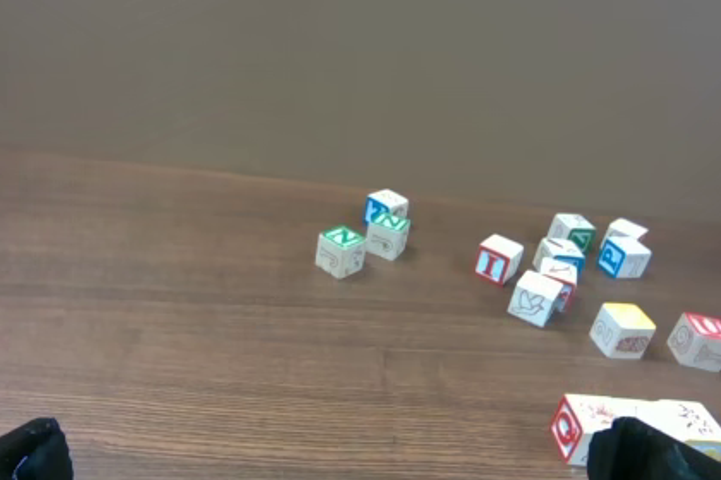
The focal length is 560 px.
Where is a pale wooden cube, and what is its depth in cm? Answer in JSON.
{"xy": [622, 330], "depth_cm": 40.3}
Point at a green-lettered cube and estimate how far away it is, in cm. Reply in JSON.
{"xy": [340, 249], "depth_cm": 44.8}
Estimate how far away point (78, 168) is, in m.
0.572
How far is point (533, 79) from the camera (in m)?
0.580
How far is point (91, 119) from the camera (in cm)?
58.3
